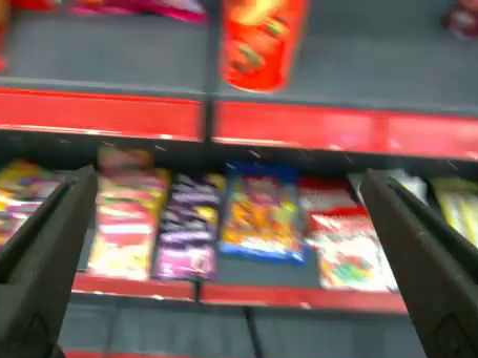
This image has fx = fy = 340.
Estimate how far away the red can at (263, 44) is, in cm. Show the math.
Real size ≈ 6.9 cm
Edges: (222, 43), (297, 46)
Apparent size = √((297 − 222)² + (46 − 43)²) = 75 px
Distance = focal length × real size / apparent size = 340 × 6.9 / 75 = 31.3 cm
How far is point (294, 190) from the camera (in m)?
0.742
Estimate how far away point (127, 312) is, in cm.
98.9
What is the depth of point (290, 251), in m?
0.658
